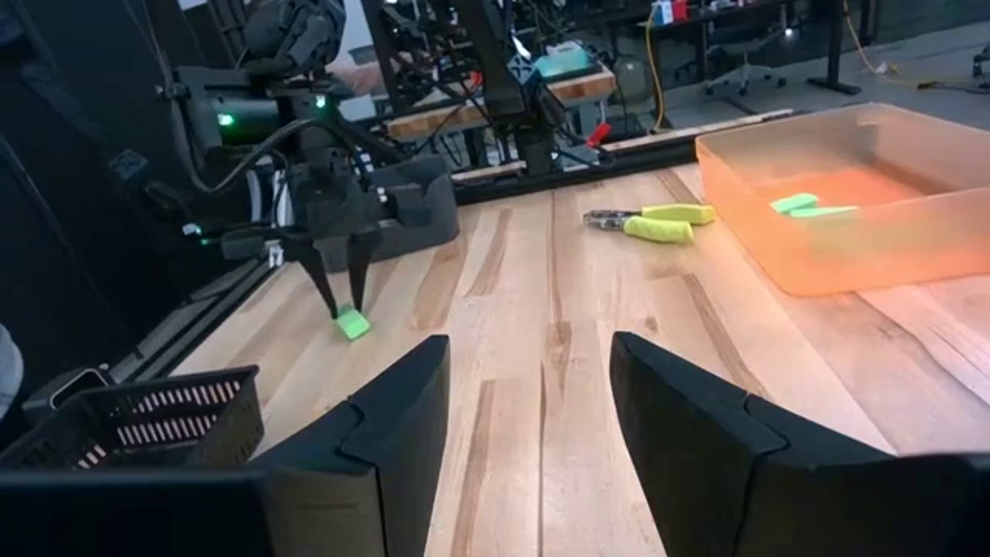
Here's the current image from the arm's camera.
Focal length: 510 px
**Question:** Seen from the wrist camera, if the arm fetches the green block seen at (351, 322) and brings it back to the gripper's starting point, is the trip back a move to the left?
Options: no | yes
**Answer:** no

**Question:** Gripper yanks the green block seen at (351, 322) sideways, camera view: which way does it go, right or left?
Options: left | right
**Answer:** right

